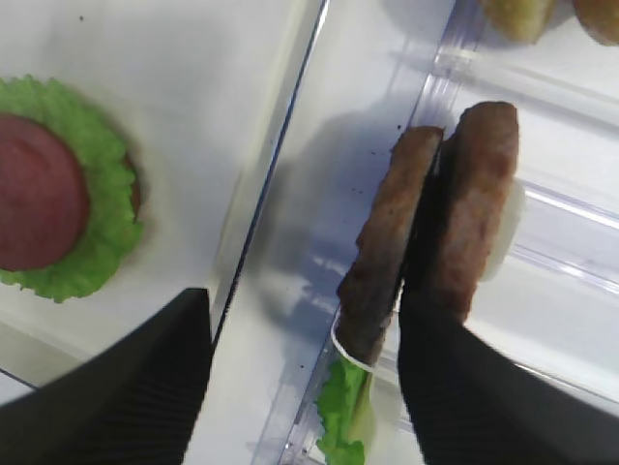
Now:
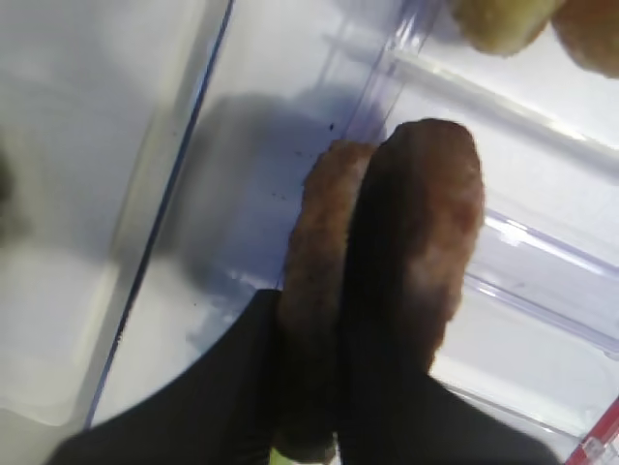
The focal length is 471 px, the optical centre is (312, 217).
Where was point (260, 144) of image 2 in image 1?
[339, 146]
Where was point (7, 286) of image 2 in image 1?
[140, 276]
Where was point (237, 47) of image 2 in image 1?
[319, 69]
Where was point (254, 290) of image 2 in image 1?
[338, 275]
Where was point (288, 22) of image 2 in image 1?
[359, 45]
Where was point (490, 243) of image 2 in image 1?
[553, 223]
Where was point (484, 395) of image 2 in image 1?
[562, 377]
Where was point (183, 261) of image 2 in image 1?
[277, 250]
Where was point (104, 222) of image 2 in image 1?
[216, 219]
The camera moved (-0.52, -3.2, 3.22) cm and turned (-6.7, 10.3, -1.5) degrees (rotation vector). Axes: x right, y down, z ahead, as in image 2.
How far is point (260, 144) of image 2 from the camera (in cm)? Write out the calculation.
In image 1: (339, 146)
Lens distortion: small
Without the rotation = (339, 146) rotated by (6.7, -10.3, 1.5) degrees = (256, 87)
Parallax in y = 87 − 144 = -57 px
Pixels from centre = 87 − 217 = -130 px
Depth = (focal length × move down − pixels from centre × move ahead) ÷ parallax = (471 × (-3.2) − (-130) × 3.22) ÷ (-57) = (-1507.2 − (-418.6)) ÷ (-57) = -1088.6 ÷ (-57) = 19.1 cm
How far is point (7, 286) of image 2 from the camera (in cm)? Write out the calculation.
In image 1: (140, 276)
Lens distortion: small
Without the rotation = (140, 276) rotated by (6.7, -10.3, 1.5) degrees = (37, 217)
Parallax in y = 217 − 286 = -69 px
Pixels from centre = 217 − 217 = 0 px
Depth = (focal length × move down − pixels from centre × move ahead) ÷ parallax = (471 × (-3.2) − 0 × 3.22) ÷ (-69) = (-1507.2 − 0) ÷ (-69) = -1507.2 ÷ (-69) = 21.8 cm
